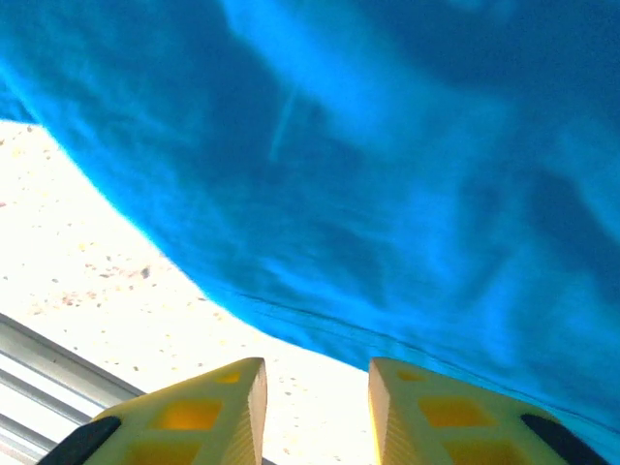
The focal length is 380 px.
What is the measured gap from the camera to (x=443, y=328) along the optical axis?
0.523 ft

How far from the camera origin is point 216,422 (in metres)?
0.062

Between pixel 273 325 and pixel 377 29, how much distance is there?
0.405 ft

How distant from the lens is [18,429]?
21.2cm

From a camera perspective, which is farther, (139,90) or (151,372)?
(151,372)

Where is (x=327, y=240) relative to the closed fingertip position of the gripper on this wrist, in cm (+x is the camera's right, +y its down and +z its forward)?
(0.5, -3.3, 6.0)

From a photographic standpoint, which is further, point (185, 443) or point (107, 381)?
point (107, 381)

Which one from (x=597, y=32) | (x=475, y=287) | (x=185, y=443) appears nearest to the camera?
(x=185, y=443)

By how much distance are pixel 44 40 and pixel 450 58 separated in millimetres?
142

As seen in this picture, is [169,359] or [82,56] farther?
[169,359]

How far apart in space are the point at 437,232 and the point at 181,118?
0.107 m

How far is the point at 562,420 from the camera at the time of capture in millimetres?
167

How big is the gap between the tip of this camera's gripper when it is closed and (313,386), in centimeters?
9.6

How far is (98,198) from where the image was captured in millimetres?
167

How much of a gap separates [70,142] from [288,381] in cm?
13.8

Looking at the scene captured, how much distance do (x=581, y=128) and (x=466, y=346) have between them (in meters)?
0.094

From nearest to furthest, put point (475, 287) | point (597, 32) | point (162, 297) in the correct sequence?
point (597, 32) → point (475, 287) → point (162, 297)

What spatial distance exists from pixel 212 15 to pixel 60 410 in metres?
0.213

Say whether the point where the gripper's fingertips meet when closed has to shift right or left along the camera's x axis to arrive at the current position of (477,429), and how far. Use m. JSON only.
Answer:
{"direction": "right", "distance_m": 0.025}

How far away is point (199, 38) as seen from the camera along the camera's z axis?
0.139 m

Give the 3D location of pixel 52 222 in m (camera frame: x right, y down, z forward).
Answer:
(-0.119, -0.006, 0.173)

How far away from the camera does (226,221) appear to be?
15.1 centimetres

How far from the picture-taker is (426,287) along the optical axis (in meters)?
0.154

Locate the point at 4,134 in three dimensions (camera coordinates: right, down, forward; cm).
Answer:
(-13.4, -4.5, 16.3)

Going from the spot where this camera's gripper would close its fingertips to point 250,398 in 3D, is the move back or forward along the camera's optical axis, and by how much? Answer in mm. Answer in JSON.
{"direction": "back", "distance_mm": 21}

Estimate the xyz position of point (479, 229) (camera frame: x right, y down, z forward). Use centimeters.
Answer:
(6.4, -0.3, 14.5)

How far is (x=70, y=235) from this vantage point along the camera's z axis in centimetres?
17.4
